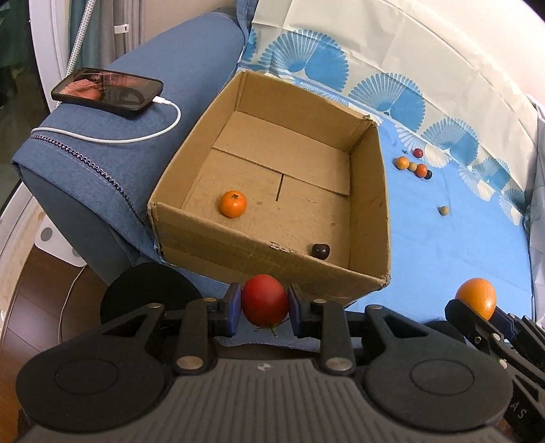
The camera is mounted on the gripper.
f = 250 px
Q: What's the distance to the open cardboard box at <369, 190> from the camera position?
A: Approximately 39.3 centimetres
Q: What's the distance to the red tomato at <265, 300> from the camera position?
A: Approximately 12.7 centimetres
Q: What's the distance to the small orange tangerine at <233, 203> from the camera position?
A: Approximately 35.4 centimetres
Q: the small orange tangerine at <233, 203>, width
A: Approximately 4.2 centimetres
